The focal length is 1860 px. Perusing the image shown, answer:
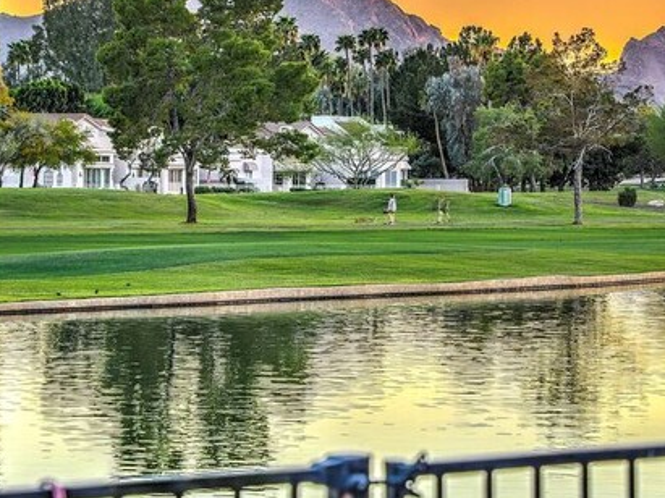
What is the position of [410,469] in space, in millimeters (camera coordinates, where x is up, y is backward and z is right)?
(-765, -6446, 269)

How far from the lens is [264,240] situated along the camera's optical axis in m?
58.5

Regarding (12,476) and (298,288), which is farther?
(298,288)

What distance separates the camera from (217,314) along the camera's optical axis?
3133cm

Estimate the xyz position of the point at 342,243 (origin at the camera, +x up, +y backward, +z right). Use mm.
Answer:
(166, -54430, 285)

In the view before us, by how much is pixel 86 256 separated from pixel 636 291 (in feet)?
44.0

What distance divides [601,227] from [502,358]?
2088 inches

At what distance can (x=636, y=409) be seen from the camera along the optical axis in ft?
60.7

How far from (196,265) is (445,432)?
25.0 metres

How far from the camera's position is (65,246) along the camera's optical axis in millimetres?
54438

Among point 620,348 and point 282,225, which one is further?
point 282,225

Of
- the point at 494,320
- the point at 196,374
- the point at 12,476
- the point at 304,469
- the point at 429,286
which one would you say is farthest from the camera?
the point at 429,286

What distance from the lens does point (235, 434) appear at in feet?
55.4

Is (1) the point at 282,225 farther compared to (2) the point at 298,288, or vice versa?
(1) the point at 282,225

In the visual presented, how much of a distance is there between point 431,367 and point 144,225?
56.0 m

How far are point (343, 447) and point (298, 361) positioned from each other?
7136mm

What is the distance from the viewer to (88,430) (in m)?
17.2

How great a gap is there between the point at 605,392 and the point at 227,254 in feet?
84.8

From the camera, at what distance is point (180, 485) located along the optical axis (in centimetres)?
637

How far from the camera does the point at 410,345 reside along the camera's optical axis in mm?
25677

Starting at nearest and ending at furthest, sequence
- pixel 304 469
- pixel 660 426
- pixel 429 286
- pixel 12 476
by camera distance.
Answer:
pixel 304 469, pixel 12 476, pixel 660 426, pixel 429 286

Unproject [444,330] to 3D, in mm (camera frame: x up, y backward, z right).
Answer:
(-1239, -28142, 1692)

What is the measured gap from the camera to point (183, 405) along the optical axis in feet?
62.6
